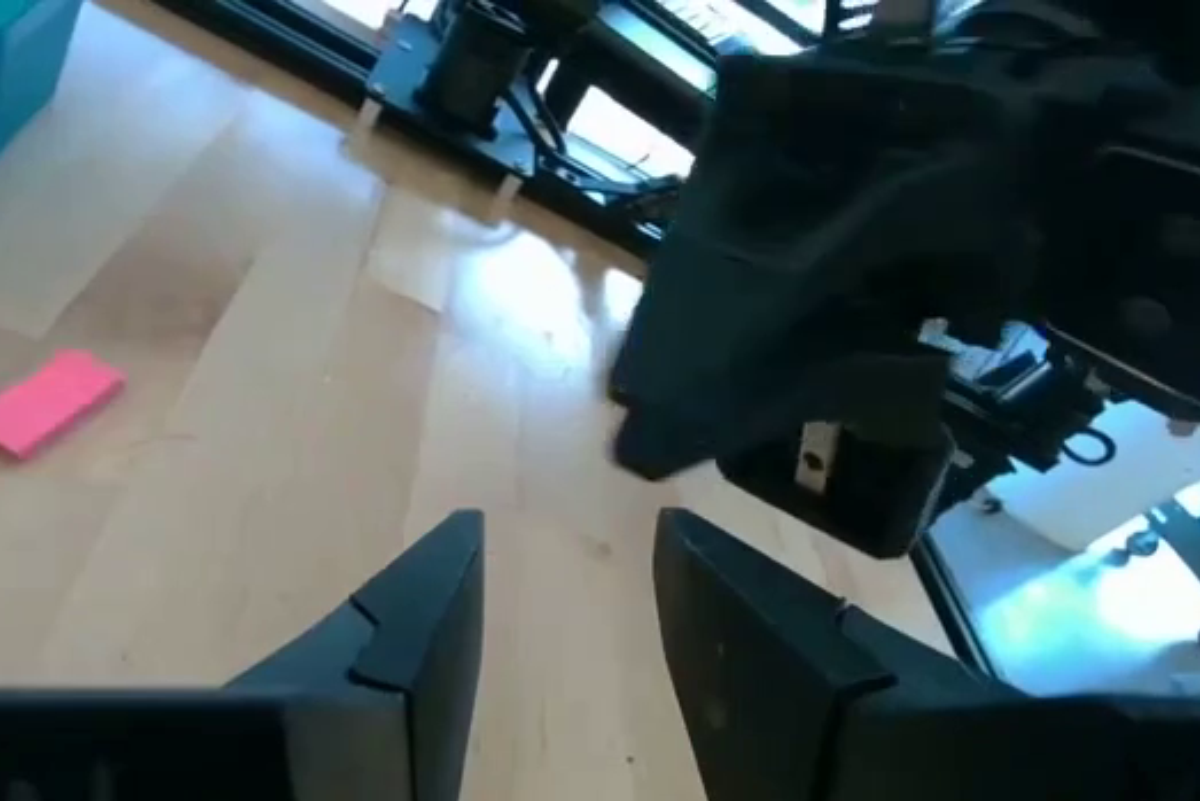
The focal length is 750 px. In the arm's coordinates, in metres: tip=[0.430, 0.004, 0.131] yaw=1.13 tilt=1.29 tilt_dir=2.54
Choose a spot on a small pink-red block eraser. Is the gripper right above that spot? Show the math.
Small pink-red block eraser: at (28, 414)
Spot straight below the gripper: below the image
Offset right in the image ≈ -0.112 m
Offset up in the image ≈ 0.111 m
Image right, in the arm's axes = (cos(yaw), sin(yaw)) = (cos(1.13), sin(1.13)) = (0.427, 0.904)
Image up, in the arm's axes = (-sin(yaw), cos(yaw)) = (-0.904, 0.427)
Move = offset right × image right + offset up × image up = -0.112 × (0.427, 0.904) + 0.111 × (-0.904, 0.427) = (-0.148, -0.054) m
New position = tip + move = (0.430, 0.004) + (-0.148, -0.054) = (0.282, -0.050) m
Length of the move = √((-0.148)² + (-0.054)²) = 0.158 m
Lined up (within 0.02 m)? 0.158 ≥ 0.02, so no
